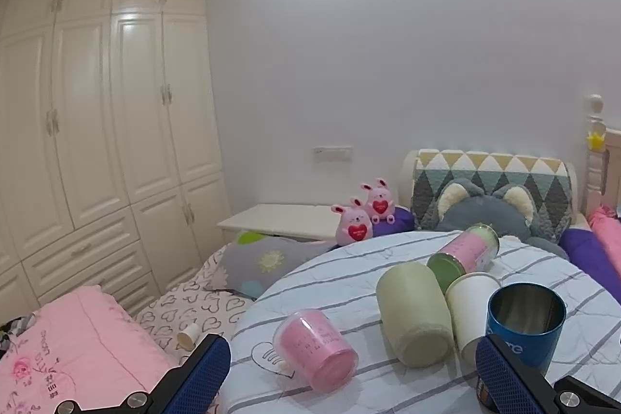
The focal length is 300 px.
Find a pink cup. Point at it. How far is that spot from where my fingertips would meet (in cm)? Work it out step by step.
Where the fingertips would meet: at (350, 327), depth: about 13.1 cm
Pink cup: at (308, 338), depth: about 26.9 cm
Ahead = object depth - fingertip depth = 26.9 - 13.1 = 13.8 cm
Right of the fingertips: about -4.0 cm
Down from the fingertips: about 4.9 cm
Distance = sqrt(ahead^2 + right^2 + down^2) = sqrt(13.8^2 + (-4.0)^2 + 4.9^2) = 15.2 cm
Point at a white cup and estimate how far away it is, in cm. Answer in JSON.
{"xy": [468, 295], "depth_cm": 30.0}
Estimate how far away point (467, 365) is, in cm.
27.2
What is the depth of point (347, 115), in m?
1.39
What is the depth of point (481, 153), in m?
1.12
